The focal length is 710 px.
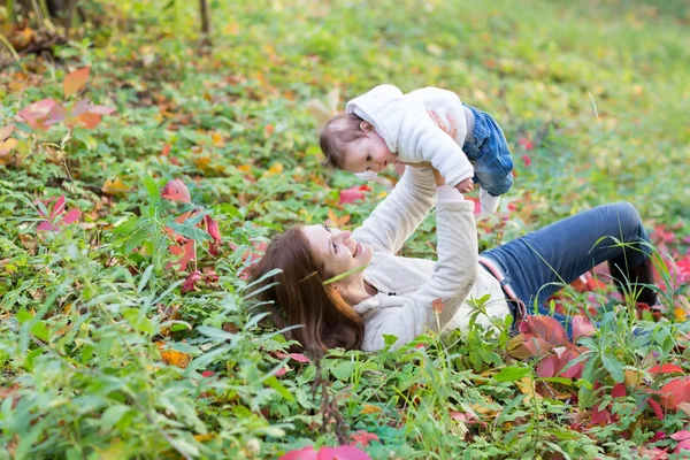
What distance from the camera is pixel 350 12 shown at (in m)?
7.03

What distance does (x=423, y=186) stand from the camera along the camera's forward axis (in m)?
2.36

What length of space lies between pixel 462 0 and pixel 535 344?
700cm

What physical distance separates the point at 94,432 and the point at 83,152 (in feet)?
6.08

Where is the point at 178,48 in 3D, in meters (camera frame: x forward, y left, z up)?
(4.41, 1.03, 1.12)

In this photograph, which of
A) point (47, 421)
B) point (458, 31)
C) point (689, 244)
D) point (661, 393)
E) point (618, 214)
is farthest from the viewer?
point (458, 31)

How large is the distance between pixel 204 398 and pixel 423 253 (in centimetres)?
142

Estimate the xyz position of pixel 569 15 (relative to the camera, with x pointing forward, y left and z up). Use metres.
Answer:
(9.38, -2.96, 2.82)

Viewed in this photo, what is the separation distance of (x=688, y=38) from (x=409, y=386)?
908cm

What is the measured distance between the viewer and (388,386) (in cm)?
188

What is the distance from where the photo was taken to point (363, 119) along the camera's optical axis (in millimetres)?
2037

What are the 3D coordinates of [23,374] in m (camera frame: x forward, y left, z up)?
(1.60, 0.72, -0.32)

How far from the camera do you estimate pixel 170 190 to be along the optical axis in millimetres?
2396

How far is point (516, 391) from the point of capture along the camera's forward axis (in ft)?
6.86

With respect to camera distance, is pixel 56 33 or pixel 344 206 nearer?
pixel 344 206

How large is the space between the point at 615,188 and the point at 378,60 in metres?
2.22

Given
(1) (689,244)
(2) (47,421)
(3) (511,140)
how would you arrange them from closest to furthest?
(2) (47,421), (1) (689,244), (3) (511,140)

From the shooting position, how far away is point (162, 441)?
4.38 feet

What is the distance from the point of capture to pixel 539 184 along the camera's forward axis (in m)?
3.59

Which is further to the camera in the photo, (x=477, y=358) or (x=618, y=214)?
(x=618, y=214)

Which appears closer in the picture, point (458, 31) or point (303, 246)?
point (303, 246)

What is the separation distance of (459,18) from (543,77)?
1442mm

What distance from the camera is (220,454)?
138 cm
